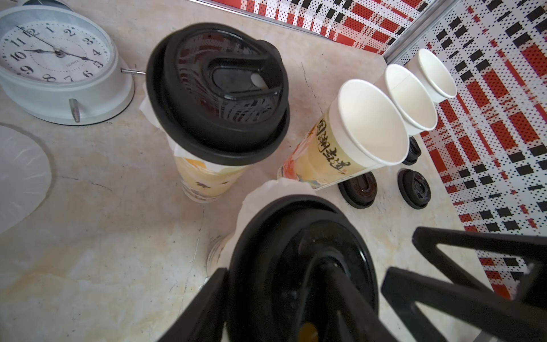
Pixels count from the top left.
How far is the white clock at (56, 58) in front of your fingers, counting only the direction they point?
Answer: 170 mm
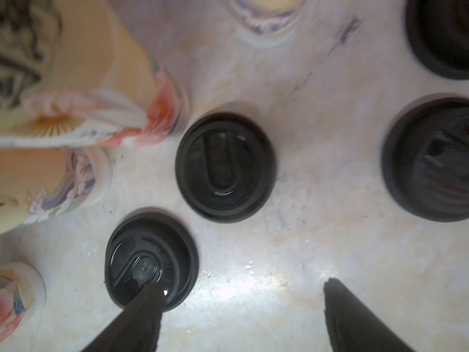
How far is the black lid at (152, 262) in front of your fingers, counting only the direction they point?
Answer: 71 mm
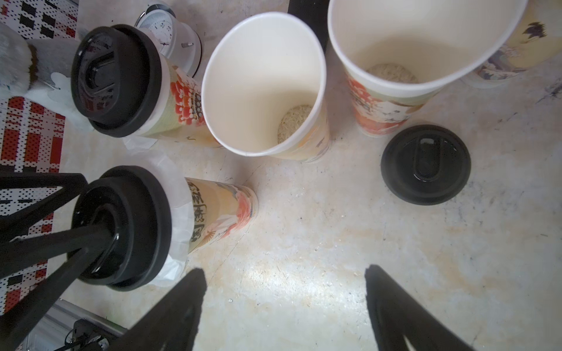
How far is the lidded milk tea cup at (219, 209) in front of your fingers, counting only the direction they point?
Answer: 108 mm
